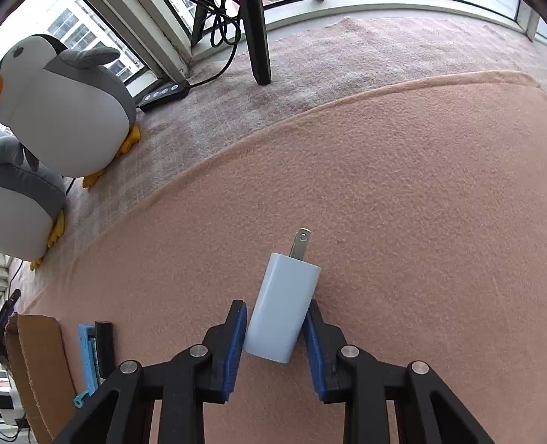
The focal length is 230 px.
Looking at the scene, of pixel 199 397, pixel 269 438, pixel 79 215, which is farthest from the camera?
pixel 79 215

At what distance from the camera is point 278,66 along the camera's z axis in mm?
197

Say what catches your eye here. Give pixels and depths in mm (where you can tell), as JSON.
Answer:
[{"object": "white plug charger", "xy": [282, 307], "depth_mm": 96}, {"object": "pink felt mat", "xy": [406, 195], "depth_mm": 128}, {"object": "black power strip", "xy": [164, 92], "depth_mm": 219}, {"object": "tripod leg", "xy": [255, 32]}]

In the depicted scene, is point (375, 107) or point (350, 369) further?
point (375, 107)

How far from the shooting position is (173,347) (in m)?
0.135

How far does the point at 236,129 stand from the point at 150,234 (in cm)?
10.9

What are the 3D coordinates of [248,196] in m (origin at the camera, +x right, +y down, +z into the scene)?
(-0.016, -0.017, 0.155)

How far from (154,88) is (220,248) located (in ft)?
0.799

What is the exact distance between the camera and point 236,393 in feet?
0.380

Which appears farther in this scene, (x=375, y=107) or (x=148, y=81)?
(x=148, y=81)

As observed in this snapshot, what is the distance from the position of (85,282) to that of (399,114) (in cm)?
32.4

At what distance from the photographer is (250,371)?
119 mm

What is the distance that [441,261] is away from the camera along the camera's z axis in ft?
0.361

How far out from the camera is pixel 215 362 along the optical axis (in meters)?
0.070

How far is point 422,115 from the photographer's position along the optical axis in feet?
0.464

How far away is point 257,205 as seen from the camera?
15.1 centimetres

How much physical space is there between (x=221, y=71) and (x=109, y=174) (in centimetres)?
16.6

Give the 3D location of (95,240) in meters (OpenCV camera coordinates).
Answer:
(-0.181, 0.014, 0.189)
